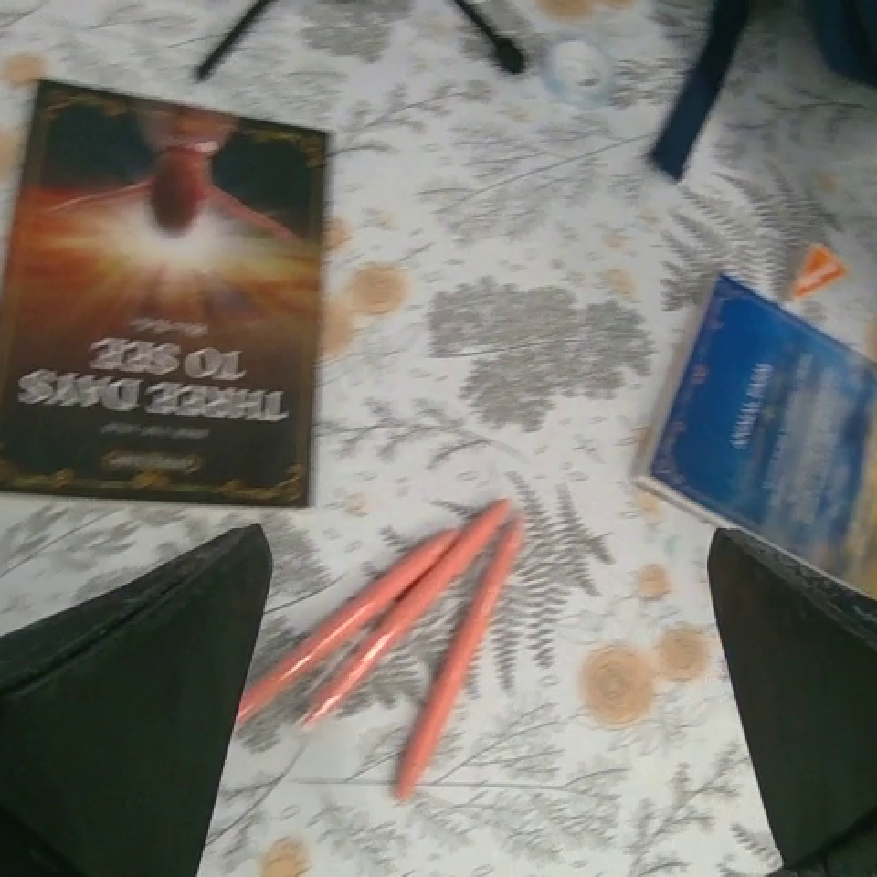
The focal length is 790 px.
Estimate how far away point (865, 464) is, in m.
0.463
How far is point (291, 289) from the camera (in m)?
0.397
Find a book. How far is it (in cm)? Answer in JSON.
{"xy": [156, 324], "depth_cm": 37.1}
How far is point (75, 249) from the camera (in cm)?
36.8
